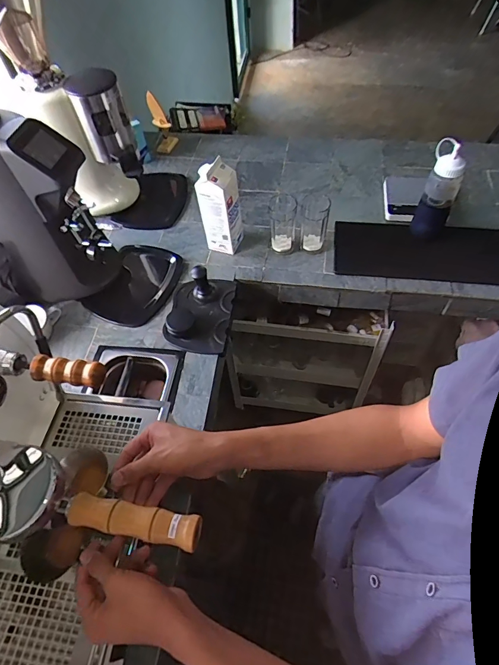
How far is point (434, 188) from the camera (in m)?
0.871
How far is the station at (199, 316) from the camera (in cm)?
88.1
